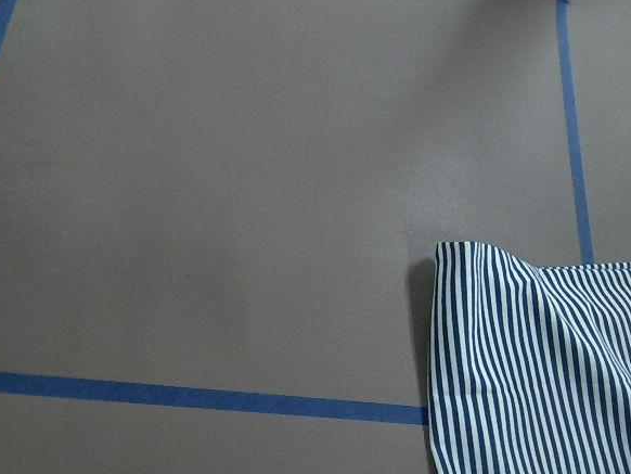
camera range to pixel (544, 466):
29 cm.
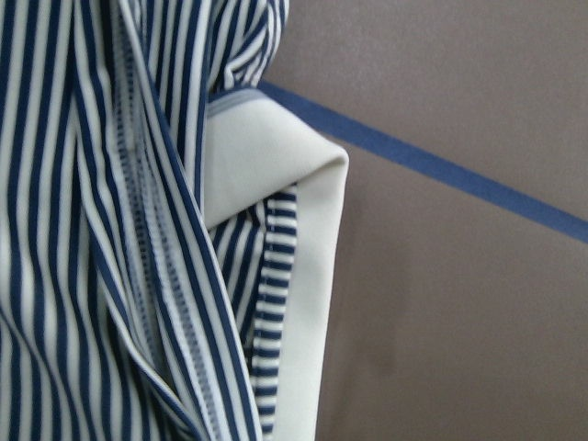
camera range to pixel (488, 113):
19 cm.
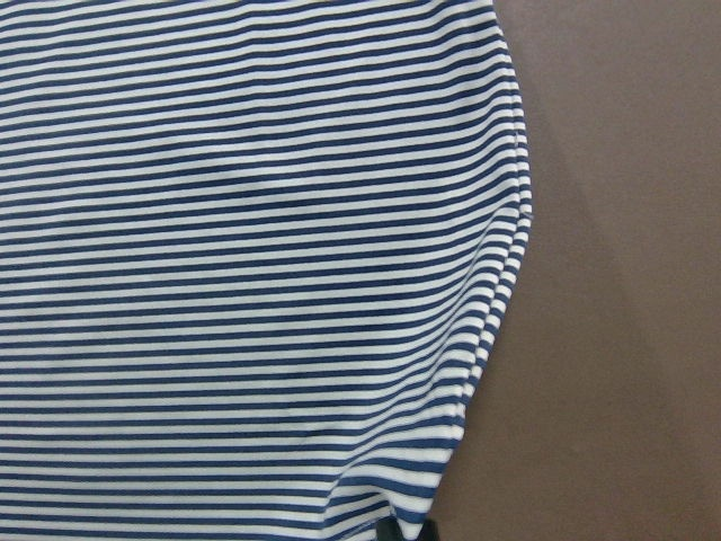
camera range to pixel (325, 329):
22 cm.
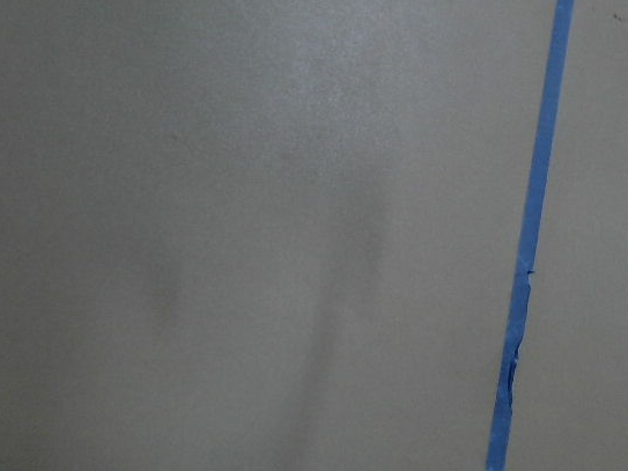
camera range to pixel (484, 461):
25 cm.
